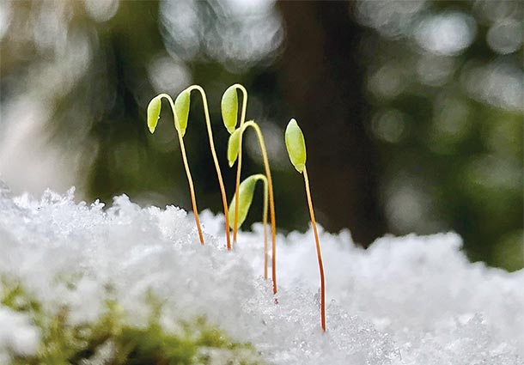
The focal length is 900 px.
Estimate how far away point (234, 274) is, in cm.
4.9
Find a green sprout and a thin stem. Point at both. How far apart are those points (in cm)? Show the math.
Green sprout: pixel (300, 166), depth ≈ 5.7 cm
Thin stem: pixel (270, 196), depth ≈ 6.1 cm
Difference in the image plane ≈ 0.3 cm
Depth difference = 6.1 - 5.7 = 0.4 cm
Distance = √(difference in the image plane² + depth difference²) = √(0.3² + 0.4²) = 0.5 cm
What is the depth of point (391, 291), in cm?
7.1
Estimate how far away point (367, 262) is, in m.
0.08
